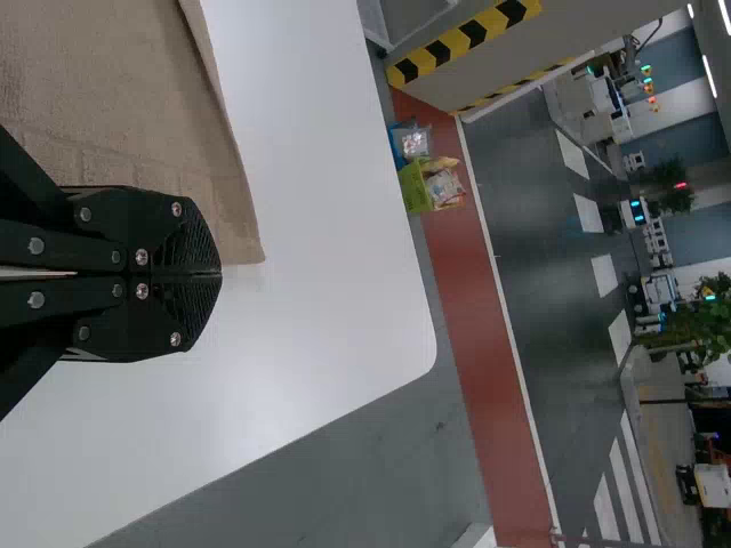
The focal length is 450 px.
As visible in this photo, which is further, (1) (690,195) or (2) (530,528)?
(1) (690,195)

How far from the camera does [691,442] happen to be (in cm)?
972.8

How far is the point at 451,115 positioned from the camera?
3.034 metres

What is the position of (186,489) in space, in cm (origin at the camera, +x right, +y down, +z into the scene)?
(-11.0, 13.0, 26.6)

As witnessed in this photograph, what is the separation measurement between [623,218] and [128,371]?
8.893 metres

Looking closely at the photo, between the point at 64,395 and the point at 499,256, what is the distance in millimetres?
3145

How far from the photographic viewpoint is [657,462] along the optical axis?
6211 mm

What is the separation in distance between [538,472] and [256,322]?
3051 millimetres

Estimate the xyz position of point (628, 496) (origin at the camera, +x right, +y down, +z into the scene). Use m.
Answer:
(2.709, 2.369, 4.679)

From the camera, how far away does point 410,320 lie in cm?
50.1

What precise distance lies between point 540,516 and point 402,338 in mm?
2860

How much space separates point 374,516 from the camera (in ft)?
5.106

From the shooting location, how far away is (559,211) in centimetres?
508.2

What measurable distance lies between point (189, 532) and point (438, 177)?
1628mm

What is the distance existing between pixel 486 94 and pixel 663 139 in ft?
38.996

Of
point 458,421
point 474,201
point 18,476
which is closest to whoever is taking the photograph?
point 18,476

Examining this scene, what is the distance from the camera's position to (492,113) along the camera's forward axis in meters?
3.840

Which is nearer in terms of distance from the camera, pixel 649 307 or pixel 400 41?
pixel 400 41

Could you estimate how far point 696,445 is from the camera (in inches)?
395.35

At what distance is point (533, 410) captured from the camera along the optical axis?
9.981 ft

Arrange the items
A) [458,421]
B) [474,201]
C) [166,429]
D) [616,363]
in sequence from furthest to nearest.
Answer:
1. [616,363]
2. [474,201]
3. [458,421]
4. [166,429]

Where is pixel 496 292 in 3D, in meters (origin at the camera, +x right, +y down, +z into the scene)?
(0.830, 0.143, 2.980)

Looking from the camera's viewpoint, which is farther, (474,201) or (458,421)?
(474,201)
